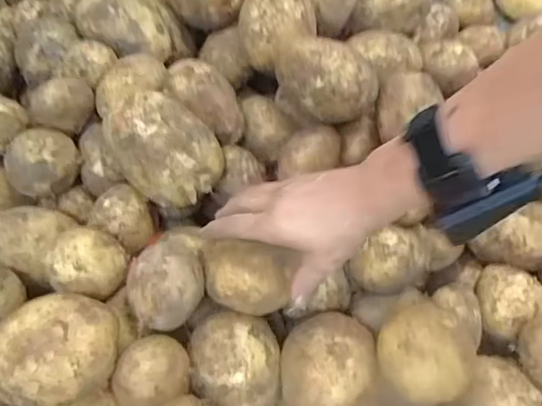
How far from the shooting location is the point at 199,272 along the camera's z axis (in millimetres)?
441

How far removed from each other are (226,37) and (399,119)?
0.779 ft

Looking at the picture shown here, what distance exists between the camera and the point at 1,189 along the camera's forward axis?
515 millimetres

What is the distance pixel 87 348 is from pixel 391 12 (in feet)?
1.640

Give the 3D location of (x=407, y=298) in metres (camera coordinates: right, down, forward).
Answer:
(0.136, 0.095, 0.522)

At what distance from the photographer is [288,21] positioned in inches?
22.09

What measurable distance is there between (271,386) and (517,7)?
702 millimetres

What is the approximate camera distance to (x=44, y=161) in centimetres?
48.4

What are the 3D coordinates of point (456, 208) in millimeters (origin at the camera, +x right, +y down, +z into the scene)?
(125, 4, 355)

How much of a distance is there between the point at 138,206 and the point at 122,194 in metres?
0.020

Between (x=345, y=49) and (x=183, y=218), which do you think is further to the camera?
(x=183, y=218)

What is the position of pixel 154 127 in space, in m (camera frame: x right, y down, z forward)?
(-0.104, -0.068, 0.464)

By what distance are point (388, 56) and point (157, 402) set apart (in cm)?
44.0

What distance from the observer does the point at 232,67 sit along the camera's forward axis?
0.627m

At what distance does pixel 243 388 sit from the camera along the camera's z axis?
45.2 cm

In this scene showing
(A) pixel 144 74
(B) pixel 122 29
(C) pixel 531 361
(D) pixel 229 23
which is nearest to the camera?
(C) pixel 531 361

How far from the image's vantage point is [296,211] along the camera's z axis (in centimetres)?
39.2

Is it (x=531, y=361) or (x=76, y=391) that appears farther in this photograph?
(x=531, y=361)

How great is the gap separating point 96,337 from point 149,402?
7.1 cm

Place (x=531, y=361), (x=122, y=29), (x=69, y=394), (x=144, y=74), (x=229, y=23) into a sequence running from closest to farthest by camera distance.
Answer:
(x=69, y=394)
(x=531, y=361)
(x=144, y=74)
(x=122, y=29)
(x=229, y=23)

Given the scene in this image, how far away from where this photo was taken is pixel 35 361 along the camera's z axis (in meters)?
0.389

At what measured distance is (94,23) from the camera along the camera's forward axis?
1.868 ft

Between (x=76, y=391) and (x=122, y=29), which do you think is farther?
(x=122, y=29)
